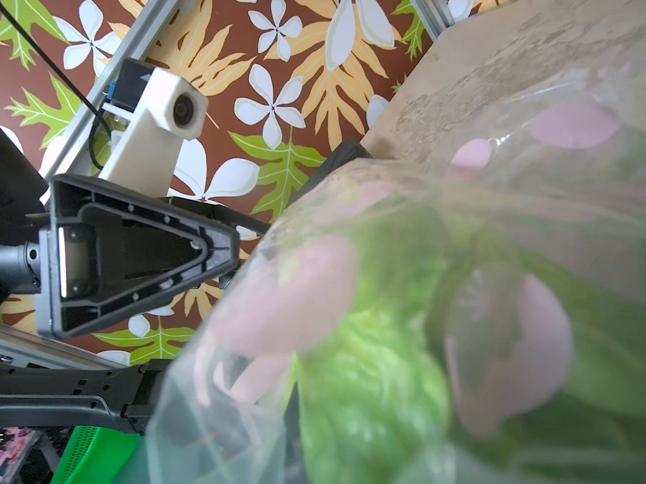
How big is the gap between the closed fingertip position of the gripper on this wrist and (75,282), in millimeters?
111

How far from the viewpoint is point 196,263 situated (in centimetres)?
11.8

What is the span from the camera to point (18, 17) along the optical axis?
0.386 metres

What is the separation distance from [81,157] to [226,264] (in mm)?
539

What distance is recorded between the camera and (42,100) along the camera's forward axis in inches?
16.64

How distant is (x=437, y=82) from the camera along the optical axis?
493mm

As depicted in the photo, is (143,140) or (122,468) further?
(122,468)

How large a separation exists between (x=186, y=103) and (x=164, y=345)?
0.641 m

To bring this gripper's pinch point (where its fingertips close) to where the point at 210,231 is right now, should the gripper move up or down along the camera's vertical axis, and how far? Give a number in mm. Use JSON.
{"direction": "up", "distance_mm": 55}

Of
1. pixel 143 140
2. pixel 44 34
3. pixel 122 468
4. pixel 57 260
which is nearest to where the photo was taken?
pixel 57 260

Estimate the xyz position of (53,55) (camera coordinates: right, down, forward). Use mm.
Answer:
(-427, -276, 412)

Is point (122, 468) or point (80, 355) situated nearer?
point (80, 355)

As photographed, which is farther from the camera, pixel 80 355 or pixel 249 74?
pixel 80 355

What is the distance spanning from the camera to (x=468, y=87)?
419 millimetres

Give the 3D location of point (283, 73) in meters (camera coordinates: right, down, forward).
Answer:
(-0.080, -0.317, 0.543)

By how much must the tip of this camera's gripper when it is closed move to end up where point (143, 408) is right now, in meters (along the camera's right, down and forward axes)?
(-0.212, 0.136, 0.221)

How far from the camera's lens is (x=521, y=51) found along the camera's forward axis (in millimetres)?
377

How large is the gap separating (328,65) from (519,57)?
0.339 m

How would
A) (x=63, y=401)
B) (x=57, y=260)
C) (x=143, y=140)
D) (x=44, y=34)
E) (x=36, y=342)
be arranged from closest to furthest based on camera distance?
1. (x=57, y=260)
2. (x=143, y=140)
3. (x=63, y=401)
4. (x=44, y=34)
5. (x=36, y=342)

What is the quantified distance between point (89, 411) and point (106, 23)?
53.0 centimetres

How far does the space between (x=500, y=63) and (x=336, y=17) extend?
1.063 feet

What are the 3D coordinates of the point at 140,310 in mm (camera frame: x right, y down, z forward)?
(-83, 29, 120)

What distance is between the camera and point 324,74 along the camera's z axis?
0.573m

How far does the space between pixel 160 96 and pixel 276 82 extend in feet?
1.433

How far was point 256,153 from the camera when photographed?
1.891 feet

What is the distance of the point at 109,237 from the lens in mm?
122

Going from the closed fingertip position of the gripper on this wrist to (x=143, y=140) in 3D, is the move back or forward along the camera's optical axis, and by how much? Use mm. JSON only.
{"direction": "forward", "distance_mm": 72}
